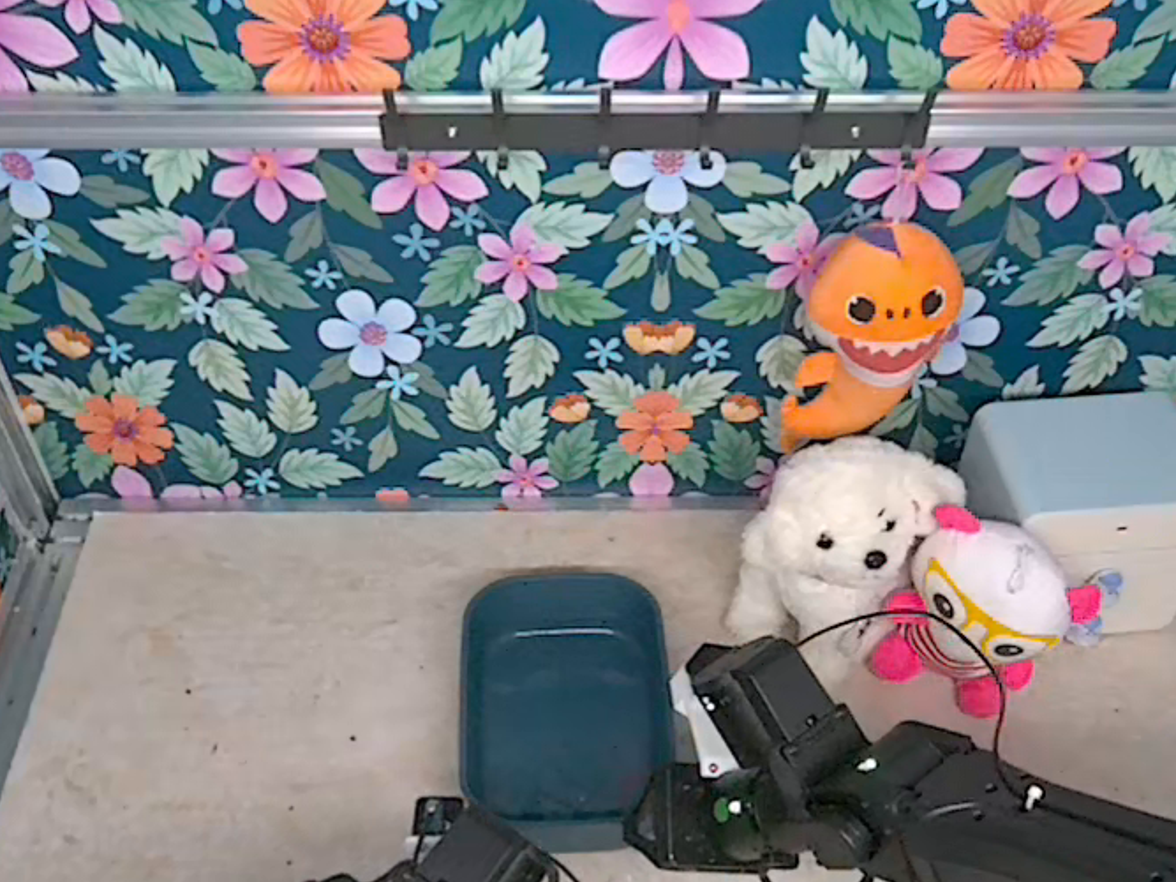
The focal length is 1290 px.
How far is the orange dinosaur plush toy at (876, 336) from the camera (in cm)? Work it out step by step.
Actual size: about 10.5 cm
Endpoints: (809, 324), (943, 347)
Size in the image = sqrt((943 - 809)^2 + (347 - 324)^2) = 136 px
Distance = focal length * actual size / size in the image = 1290 * 10.5 / 136 = 99.6 cm
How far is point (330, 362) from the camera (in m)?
1.15
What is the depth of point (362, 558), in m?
1.21
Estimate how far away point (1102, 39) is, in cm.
92.0
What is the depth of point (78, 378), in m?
1.16
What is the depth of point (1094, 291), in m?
1.09
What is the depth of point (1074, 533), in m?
1.02
